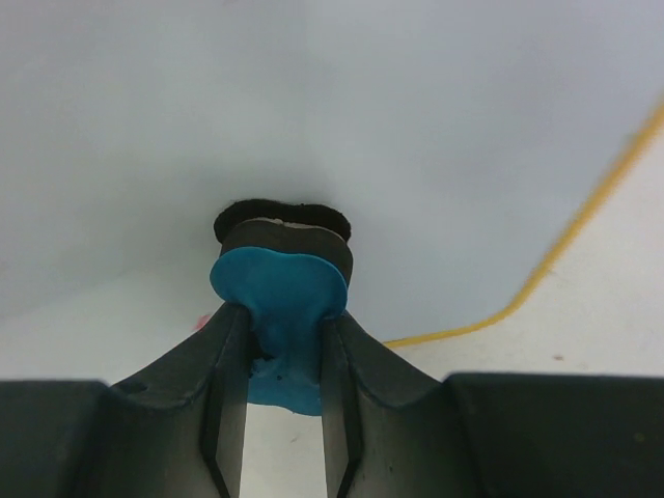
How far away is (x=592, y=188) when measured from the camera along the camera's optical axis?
0.798 feet

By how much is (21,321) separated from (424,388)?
0.209 m

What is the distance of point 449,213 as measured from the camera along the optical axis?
23.2 centimetres

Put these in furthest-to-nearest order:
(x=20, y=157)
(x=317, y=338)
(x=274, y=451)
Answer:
(x=274, y=451), (x=20, y=157), (x=317, y=338)

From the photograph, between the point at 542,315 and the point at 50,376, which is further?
the point at 542,315

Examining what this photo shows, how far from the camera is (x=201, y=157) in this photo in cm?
21.0

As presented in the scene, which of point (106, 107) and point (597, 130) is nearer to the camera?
point (106, 107)

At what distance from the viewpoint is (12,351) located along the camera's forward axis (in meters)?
0.203

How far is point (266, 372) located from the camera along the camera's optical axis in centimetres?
13.1

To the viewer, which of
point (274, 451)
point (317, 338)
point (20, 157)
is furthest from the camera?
point (274, 451)

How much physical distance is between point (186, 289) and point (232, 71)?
0.107m

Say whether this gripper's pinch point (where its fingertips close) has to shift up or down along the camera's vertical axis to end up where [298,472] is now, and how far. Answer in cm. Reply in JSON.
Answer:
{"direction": "down", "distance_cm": 9.8}

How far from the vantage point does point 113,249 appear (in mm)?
207

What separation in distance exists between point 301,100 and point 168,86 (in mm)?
63

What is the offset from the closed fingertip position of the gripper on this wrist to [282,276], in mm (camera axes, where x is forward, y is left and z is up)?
(-38, -4, 11)

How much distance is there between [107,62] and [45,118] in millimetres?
39

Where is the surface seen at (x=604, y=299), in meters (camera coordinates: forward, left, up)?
(0.250, -0.144, -0.027)

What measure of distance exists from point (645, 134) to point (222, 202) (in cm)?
22.0

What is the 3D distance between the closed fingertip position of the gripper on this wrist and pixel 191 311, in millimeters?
86

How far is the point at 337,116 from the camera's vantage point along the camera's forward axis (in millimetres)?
219

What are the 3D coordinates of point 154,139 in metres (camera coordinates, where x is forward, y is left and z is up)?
(0.206, 0.084, 0.052)

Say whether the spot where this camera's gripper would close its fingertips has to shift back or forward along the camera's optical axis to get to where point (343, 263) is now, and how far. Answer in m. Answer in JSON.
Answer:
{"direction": "back", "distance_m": 0.031}

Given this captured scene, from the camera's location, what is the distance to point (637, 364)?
25.6 centimetres

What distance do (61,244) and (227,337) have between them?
148 mm

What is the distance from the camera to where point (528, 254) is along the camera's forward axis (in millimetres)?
241

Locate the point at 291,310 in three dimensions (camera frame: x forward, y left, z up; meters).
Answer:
(0.114, 0.011, -0.016)

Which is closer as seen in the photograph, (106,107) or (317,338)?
(317,338)
